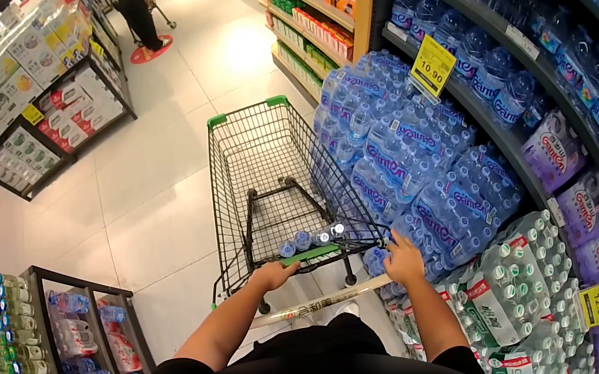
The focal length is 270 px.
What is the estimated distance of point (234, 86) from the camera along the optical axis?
2.40 metres

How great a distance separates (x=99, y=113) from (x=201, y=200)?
4.534ft

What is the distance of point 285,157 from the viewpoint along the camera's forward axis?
1333mm

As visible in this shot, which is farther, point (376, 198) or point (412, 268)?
point (376, 198)

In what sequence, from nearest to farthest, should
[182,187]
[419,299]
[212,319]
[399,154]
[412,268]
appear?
[212,319] → [419,299] → [412,268] → [399,154] → [182,187]

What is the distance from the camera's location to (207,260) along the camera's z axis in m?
1.63

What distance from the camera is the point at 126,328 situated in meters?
1.25

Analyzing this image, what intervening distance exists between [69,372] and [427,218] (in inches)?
63.50

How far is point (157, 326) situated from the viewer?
140.5 centimetres

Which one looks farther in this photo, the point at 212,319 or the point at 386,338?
the point at 386,338

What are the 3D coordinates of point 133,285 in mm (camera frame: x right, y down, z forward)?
(-1102, 656, 1501)

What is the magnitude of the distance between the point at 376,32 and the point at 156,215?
179.9cm

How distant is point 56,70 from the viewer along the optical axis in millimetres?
1334

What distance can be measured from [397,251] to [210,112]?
198.6cm

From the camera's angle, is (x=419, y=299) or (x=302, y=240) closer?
(x=419, y=299)

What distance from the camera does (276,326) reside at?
54.76 inches

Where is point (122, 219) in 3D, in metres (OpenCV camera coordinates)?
(-1.366, 0.234, 1.791)

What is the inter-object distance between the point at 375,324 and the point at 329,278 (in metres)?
0.39

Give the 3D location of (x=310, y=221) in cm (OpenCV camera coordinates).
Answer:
(5.0, 15.6, 125.0)

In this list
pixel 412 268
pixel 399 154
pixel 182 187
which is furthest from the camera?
pixel 182 187

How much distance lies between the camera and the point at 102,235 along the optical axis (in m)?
1.70

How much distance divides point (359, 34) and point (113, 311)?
195.2cm

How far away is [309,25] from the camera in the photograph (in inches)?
57.87
